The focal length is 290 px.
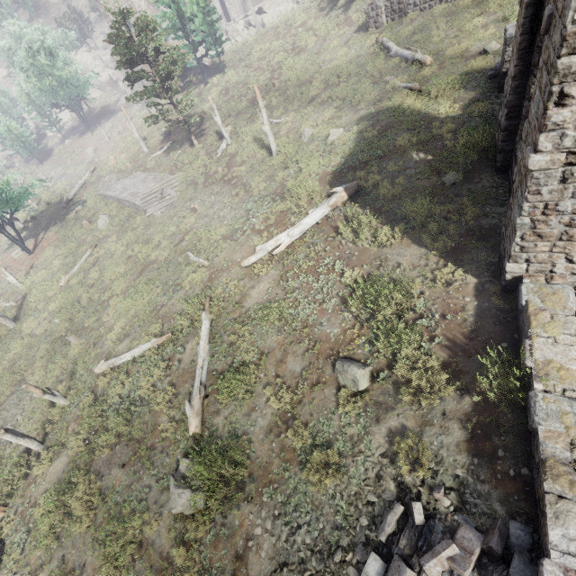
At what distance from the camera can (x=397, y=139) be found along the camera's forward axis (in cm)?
1200

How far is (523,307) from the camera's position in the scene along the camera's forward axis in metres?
6.29

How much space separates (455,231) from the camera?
8.95 meters

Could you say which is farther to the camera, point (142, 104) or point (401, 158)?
point (142, 104)

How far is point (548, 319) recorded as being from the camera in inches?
230

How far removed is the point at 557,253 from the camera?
19.6 feet

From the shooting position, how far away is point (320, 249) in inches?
425

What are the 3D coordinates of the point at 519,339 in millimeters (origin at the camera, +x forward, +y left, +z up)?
(6414, -5161, -1153)

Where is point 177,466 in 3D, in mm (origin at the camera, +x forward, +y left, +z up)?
(8250, 3158, -5118)

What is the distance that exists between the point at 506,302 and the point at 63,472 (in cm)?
1462

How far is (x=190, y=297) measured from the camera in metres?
12.3

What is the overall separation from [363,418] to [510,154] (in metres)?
9.16

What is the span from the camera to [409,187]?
34.6 ft

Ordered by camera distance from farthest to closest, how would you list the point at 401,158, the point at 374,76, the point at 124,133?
the point at 124,133, the point at 374,76, the point at 401,158

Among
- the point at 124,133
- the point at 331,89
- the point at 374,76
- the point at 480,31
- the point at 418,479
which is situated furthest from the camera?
the point at 124,133

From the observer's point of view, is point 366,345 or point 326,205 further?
point 326,205

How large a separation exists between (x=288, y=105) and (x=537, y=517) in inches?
940

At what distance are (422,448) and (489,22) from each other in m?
21.1

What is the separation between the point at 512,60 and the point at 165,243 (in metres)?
17.1

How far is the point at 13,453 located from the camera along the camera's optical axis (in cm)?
1086

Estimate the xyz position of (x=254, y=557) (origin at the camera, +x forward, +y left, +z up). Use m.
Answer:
(6.28, 0.74, -5.88)

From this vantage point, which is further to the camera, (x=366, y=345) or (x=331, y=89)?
(x=331, y=89)

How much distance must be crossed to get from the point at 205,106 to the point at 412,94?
23154 millimetres
